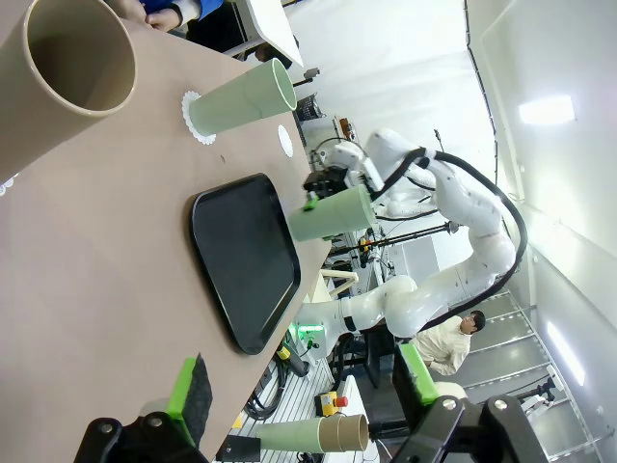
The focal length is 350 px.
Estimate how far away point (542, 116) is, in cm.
251.3
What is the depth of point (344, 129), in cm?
226.0
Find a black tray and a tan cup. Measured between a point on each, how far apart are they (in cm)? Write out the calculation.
Black tray: at (243, 243), depth ~ 59.6 cm
Tan cup: at (67, 55), depth ~ 17.3 cm
Gap across the image ~ 14.5 cm
Depth gap = 59.6 - 17.3 = 42.3 cm
Distance = sqrt(gap across the image**2 + depth gap**2) = sqrt(14.5**2 + 42.3**2) = 44.7 cm
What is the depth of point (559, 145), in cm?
239.4
